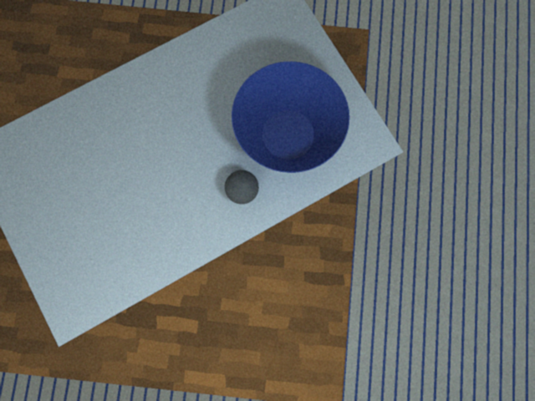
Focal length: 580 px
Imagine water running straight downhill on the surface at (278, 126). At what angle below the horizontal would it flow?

0°.

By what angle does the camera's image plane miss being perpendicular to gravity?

13°.

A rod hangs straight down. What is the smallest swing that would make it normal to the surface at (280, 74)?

64°.

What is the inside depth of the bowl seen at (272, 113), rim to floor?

90mm.

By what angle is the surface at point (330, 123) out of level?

61°.

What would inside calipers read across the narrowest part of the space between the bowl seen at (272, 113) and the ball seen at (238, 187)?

29mm.

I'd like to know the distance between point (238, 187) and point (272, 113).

163mm.

